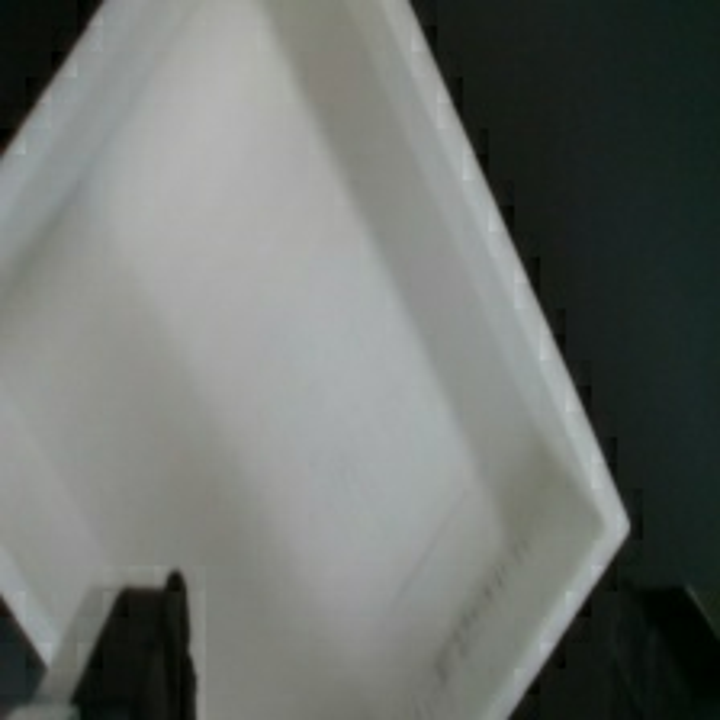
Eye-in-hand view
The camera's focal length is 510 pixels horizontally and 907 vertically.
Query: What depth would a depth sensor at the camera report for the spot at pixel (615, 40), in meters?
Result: 0.210
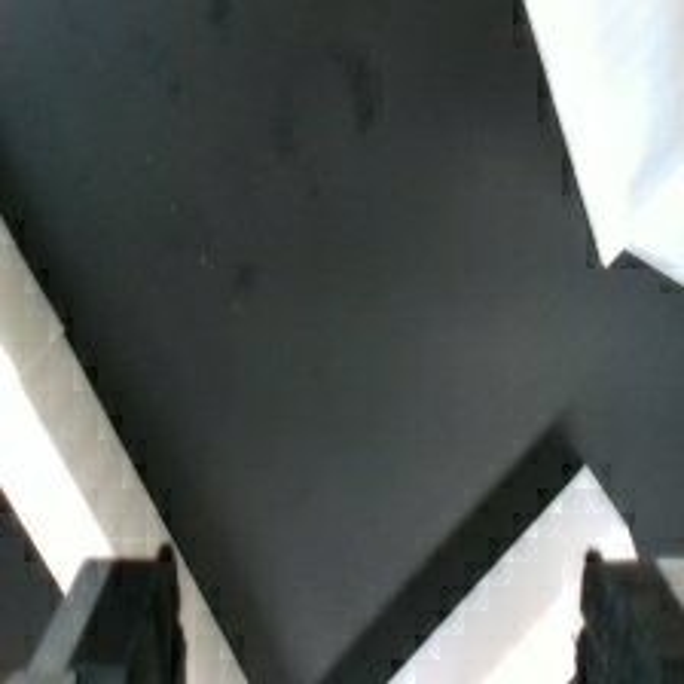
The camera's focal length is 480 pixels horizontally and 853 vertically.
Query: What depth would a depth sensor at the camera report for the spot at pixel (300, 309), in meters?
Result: 0.190
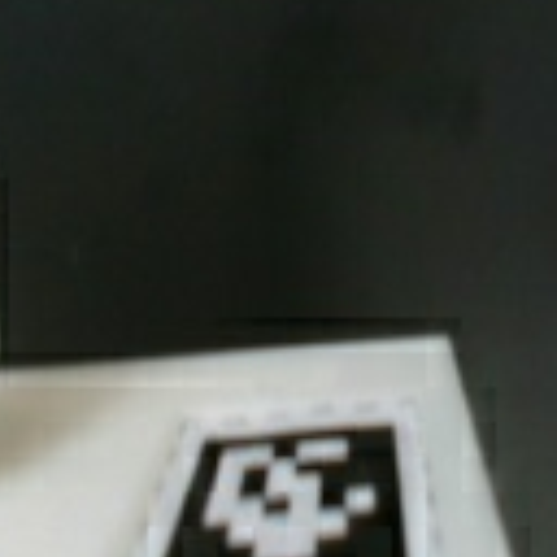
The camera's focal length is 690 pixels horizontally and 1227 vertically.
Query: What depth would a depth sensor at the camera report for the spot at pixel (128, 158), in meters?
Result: 0.133
